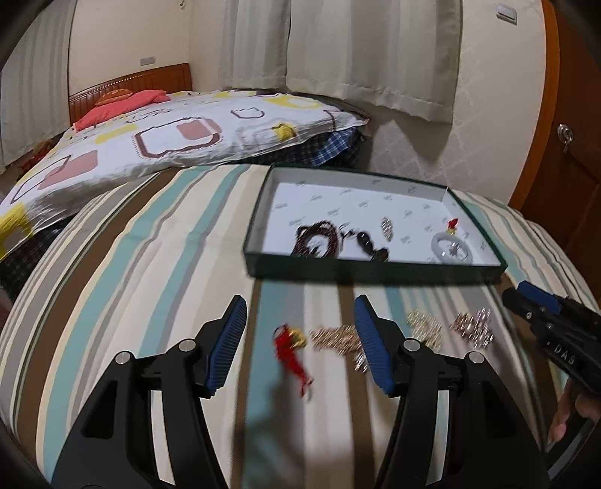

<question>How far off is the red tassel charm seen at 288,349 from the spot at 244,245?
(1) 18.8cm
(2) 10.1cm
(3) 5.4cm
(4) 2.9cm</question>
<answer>(2) 10.1cm</answer>
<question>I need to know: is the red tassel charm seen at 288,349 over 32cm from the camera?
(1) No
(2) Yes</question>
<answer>(1) No</answer>
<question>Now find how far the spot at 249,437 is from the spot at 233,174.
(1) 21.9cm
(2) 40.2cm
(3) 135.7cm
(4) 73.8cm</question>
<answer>(2) 40.2cm</answer>
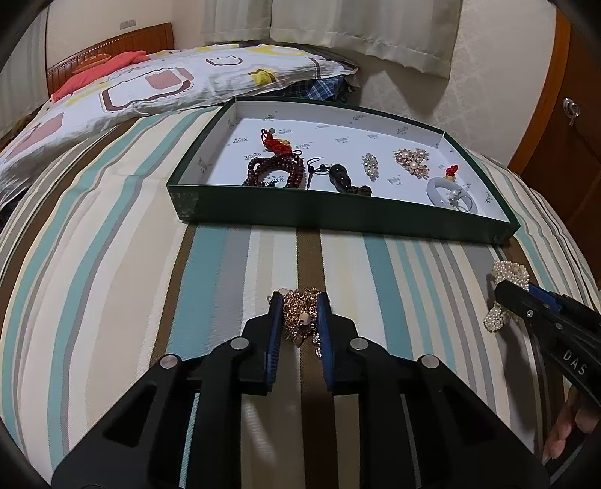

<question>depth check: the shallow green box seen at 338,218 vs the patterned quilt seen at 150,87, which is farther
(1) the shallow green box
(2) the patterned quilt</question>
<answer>(2) the patterned quilt</answer>
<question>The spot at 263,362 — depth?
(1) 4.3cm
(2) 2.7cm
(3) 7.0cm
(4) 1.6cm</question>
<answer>(3) 7.0cm</answer>
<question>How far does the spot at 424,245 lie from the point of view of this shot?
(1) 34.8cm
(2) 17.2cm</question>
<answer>(2) 17.2cm</answer>
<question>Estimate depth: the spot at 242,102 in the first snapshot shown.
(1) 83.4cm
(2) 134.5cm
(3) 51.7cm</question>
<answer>(1) 83.4cm</answer>
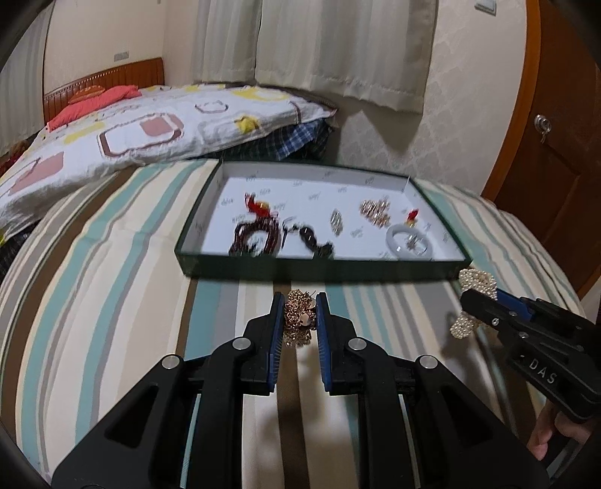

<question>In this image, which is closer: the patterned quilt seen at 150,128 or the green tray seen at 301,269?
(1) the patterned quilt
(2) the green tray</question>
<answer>(2) the green tray</answer>
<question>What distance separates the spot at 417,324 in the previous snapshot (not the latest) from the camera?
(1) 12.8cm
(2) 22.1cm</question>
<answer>(1) 12.8cm</answer>
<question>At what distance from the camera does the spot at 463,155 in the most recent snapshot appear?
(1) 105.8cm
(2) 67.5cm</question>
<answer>(2) 67.5cm</answer>
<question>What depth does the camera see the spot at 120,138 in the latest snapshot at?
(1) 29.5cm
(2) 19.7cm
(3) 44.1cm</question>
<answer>(3) 44.1cm</answer>
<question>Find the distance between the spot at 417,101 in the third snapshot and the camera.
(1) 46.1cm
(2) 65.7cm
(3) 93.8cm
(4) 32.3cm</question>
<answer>(2) 65.7cm</answer>
